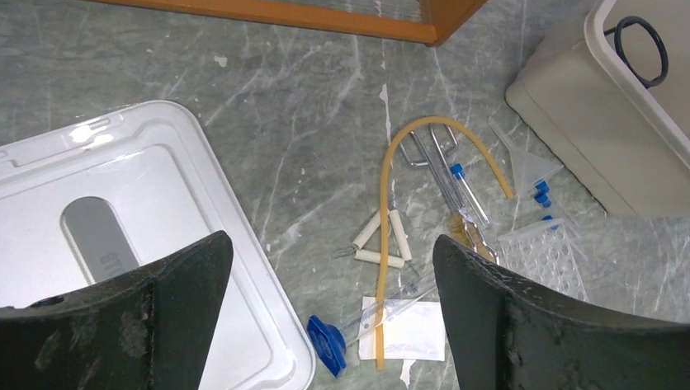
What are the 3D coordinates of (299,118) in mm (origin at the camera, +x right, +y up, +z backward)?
(-47, 79, -370)

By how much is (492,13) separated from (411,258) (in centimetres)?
37.0

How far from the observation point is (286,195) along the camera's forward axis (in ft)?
1.150

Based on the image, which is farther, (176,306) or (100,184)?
(100,184)

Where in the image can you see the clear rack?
(545, 257)

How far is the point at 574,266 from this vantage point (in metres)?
0.460

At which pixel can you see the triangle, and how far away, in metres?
[399,236], 0.375 metres

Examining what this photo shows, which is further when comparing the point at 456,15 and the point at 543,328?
the point at 456,15

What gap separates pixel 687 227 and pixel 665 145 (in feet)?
1.015

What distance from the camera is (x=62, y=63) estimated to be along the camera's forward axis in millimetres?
304

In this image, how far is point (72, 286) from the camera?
0.265 meters

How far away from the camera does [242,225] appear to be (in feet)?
1.050

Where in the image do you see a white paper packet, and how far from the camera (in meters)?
(410, 331), 0.363 meters

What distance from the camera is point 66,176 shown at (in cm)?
27.9

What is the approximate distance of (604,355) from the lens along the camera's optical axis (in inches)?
2.00

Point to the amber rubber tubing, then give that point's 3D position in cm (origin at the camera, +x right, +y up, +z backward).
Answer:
(384, 204), at (4.0, -1.0, -36.7)

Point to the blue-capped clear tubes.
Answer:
(469, 191)

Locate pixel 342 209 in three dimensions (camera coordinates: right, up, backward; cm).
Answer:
(-0.3, -1.5, -36.8)

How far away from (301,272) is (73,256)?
183mm

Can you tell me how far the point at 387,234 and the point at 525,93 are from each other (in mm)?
259

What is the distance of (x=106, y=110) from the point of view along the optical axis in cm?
30.9

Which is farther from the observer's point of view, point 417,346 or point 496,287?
point 417,346
